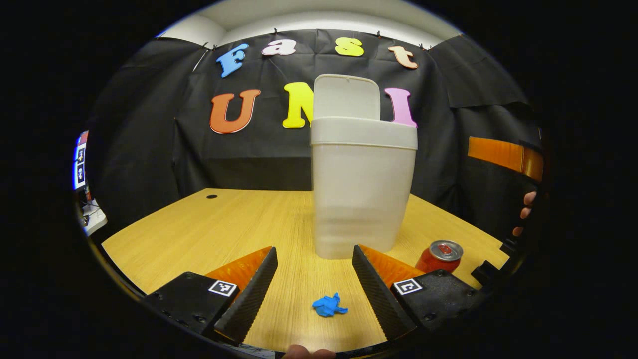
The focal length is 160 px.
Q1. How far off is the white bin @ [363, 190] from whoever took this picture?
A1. roughly 23.7 cm

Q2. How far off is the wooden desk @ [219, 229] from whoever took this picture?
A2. roughly 34.1 cm

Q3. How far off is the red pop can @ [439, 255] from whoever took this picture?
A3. roughly 12.3 cm

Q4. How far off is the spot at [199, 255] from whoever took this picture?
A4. roughly 22.5 cm

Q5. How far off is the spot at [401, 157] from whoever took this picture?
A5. roughly 22.5 cm

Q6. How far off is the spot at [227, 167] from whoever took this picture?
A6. roughly 67.7 cm

